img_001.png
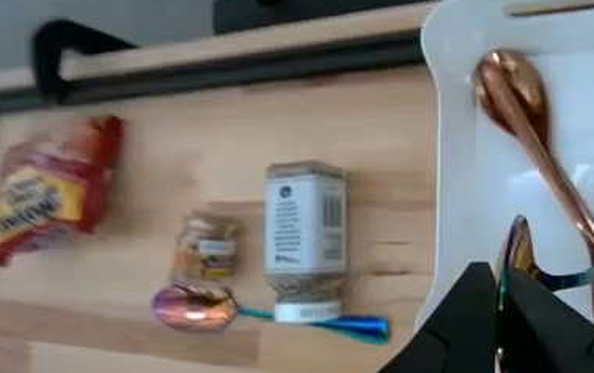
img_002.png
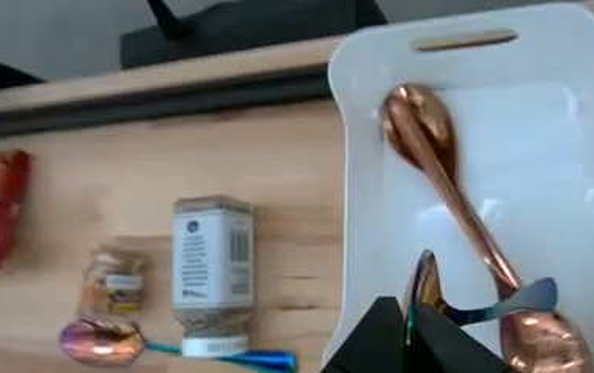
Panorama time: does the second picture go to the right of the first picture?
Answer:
Yes
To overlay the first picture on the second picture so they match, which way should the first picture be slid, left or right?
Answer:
Left
